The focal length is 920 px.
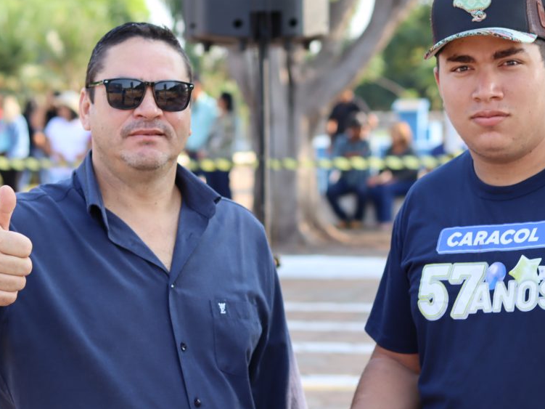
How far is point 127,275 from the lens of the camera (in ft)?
8.60

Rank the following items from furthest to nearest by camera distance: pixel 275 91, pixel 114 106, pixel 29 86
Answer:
pixel 29 86, pixel 275 91, pixel 114 106

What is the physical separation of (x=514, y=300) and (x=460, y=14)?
77 centimetres

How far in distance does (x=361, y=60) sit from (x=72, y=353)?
32.9 feet

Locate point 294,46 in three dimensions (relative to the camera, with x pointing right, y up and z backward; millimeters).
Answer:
(205, 1485, -8692)

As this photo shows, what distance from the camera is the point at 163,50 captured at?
289cm

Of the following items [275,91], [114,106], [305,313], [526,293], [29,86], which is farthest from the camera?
[29,86]

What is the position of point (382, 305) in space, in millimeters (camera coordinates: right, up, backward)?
(332, -303, -2780)

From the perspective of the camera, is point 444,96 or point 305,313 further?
point 305,313

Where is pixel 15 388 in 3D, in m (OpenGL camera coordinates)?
(-0.69, -0.50, -2.51)

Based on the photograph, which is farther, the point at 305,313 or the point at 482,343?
the point at 305,313

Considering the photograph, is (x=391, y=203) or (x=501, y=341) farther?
(x=391, y=203)

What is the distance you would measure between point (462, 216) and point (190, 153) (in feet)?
33.9

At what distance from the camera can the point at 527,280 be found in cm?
236

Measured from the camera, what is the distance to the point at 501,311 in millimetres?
2370

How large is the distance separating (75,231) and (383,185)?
11157 millimetres

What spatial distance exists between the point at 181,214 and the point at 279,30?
521 cm

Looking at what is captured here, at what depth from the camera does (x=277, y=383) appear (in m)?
2.95

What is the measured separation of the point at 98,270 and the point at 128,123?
1.55 feet

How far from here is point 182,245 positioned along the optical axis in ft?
9.02

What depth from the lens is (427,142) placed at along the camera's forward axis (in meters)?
23.3

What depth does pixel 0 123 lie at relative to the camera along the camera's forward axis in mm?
15473

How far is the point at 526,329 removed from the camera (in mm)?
2339
